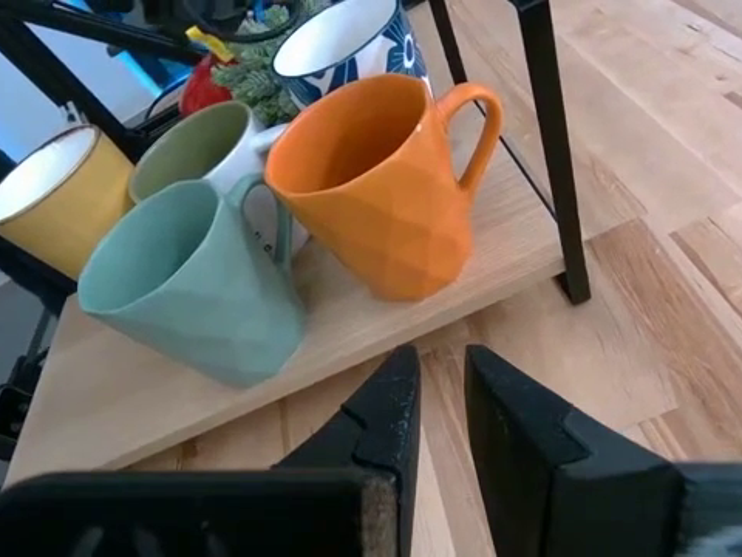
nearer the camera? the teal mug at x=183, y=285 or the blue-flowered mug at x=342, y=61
The teal mug.
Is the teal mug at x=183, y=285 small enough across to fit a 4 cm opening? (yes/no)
No.
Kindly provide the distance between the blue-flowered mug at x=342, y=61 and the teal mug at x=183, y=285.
141 mm.
